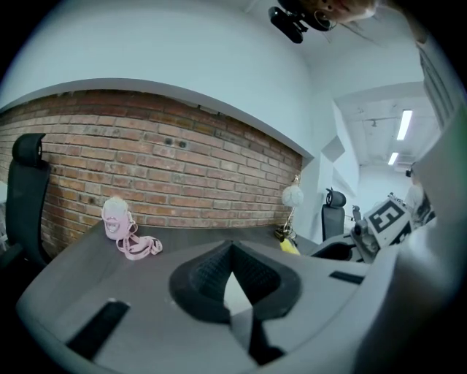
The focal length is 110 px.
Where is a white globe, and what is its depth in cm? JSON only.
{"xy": [292, 195], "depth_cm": 57.1}
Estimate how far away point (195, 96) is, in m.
0.42
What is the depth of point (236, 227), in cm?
71.2
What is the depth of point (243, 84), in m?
0.49
